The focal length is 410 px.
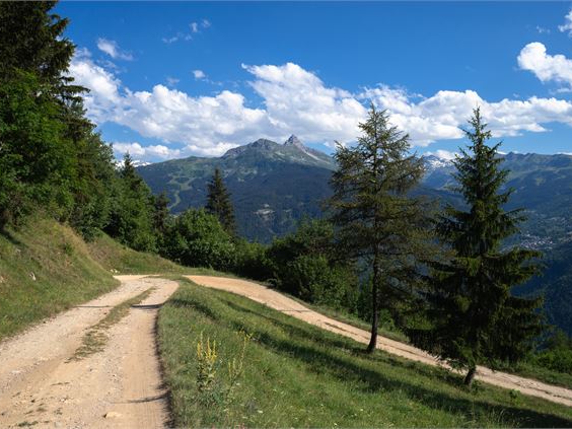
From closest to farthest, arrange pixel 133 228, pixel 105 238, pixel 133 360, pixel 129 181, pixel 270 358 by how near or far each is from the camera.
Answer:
1. pixel 133 360
2. pixel 270 358
3. pixel 105 238
4. pixel 133 228
5. pixel 129 181

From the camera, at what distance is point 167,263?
46562 mm

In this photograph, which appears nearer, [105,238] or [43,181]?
[43,181]

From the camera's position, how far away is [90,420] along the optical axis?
6.53 meters

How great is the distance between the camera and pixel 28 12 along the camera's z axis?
20995mm

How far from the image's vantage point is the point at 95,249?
1551 inches

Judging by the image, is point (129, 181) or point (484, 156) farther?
point (129, 181)

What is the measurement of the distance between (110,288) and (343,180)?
1574 cm

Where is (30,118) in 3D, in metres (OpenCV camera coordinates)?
(-11.38, -4.30, 18.29)

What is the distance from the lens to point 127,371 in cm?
901

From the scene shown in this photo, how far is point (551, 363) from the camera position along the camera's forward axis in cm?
2961

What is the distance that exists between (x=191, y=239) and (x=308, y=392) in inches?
1886

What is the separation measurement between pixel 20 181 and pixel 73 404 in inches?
619

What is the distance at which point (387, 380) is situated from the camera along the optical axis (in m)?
15.3

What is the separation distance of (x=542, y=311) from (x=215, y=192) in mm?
67040

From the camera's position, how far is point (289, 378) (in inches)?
410

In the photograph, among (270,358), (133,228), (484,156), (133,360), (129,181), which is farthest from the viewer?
(129,181)

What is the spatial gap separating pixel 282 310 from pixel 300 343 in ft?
39.6

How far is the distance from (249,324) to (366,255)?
253 inches

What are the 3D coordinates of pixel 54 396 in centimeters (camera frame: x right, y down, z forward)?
(-426, 334, 753)

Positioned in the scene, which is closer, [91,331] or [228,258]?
[91,331]

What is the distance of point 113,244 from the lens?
44090mm

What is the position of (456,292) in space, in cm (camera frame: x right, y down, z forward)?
(760, 347, 1799)
